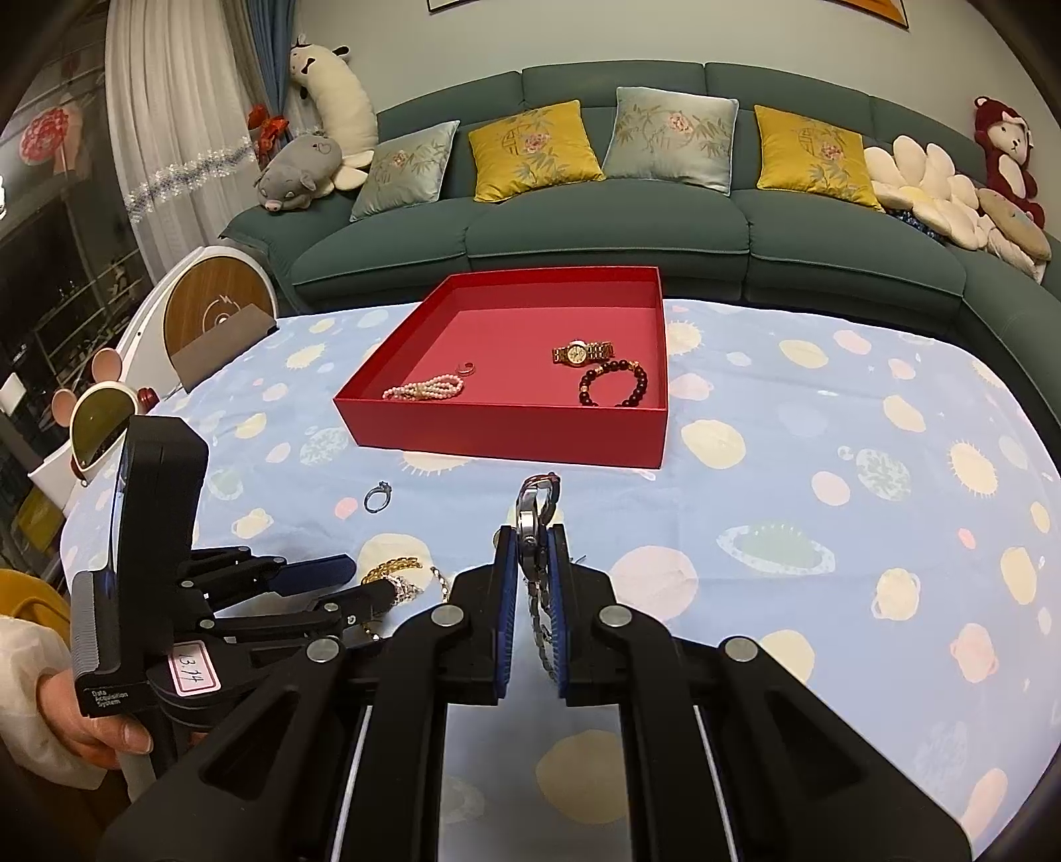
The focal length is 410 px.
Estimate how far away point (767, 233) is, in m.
0.74
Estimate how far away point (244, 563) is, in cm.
17.7
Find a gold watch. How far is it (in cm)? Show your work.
Pixel: (576, 354)
Edges: (553, 353), (613, 353)
Size in pixels = 613 - 553 = 60 px
Real size ≈ 5.4 cm
Depth = focal length * real size / size in pixels = 410 * 5.4 / 60 = 36.9 cm
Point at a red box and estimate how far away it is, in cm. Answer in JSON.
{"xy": [502, 321], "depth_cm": 43.9}
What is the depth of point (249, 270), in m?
1.06
